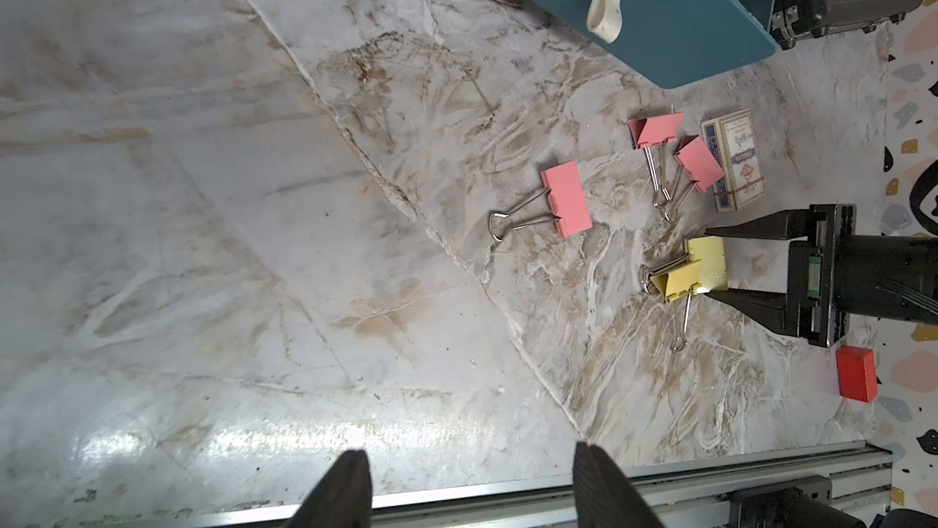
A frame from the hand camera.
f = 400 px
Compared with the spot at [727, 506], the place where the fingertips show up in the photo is higher.
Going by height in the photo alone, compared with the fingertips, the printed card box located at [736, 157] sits higher.
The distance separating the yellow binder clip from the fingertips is 14 in.
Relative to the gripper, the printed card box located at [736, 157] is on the right.
